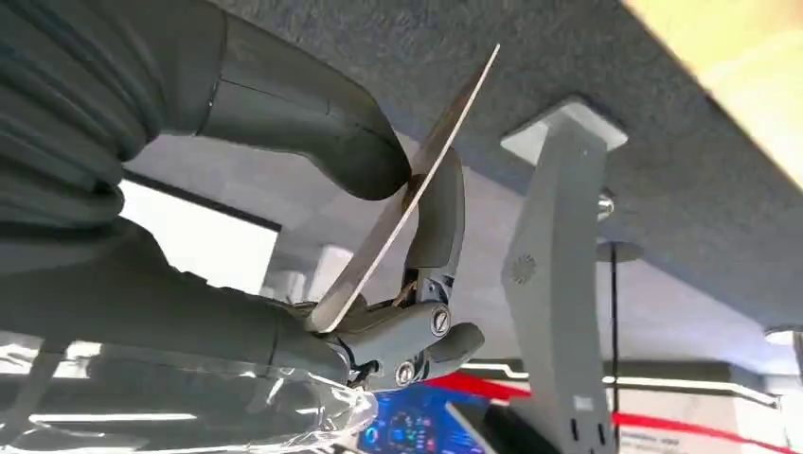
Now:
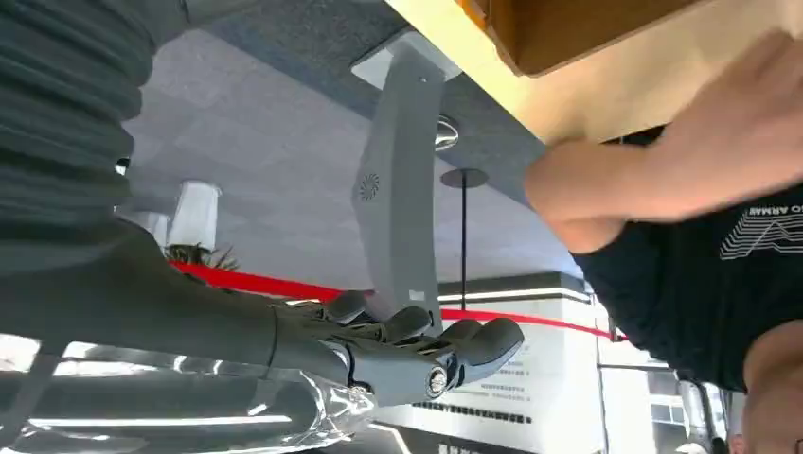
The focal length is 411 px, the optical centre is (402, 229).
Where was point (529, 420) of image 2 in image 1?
out of view
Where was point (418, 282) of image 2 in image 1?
[583, 386]
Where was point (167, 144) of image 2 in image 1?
[315, 212]
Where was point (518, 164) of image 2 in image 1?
[685, 238]
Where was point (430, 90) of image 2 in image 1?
[591, 162]
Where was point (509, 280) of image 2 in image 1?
[659, 366]
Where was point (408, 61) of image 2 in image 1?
[567, 133]
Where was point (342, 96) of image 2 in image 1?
[487, 169]
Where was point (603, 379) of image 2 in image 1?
out of view
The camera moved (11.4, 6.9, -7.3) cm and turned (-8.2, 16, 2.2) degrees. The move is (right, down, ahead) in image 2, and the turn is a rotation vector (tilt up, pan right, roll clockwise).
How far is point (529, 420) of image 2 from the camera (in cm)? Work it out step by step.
Same point in image 1: out of view, so can't triangulate
Depth ≈ 505.6 cm
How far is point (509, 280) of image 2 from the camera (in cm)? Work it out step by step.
Same point in image 1: (659, 366)
Lens distortion: small
Without the rotation = (659, 366) rotated by (8.2, -16, -2.2) degrees = (518, 285)
Disparity in x = 518 − 509 = 9 px, too small to triangulate
Depth ≈ 559.3 cm
